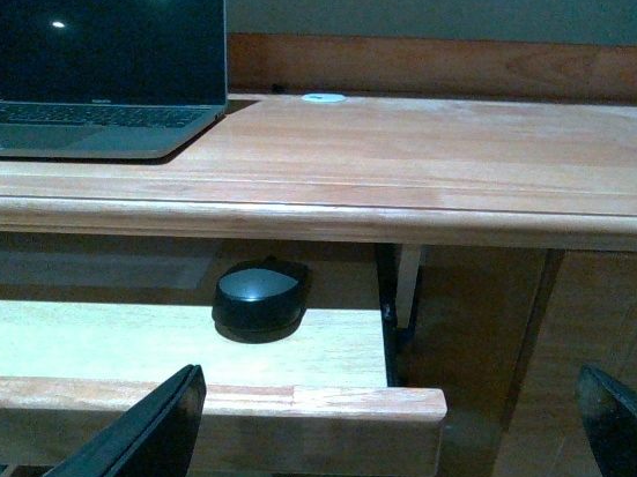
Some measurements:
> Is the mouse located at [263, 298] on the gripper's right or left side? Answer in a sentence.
It's left for the mouse located at [263, 298].
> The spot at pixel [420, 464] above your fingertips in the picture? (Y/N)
N.
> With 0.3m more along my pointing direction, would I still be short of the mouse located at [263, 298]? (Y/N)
N
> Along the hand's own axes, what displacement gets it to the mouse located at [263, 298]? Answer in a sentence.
You'd move 0.060m left, 0.091m down and 0.173m forward.
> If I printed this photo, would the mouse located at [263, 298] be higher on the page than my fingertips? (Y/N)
Y.
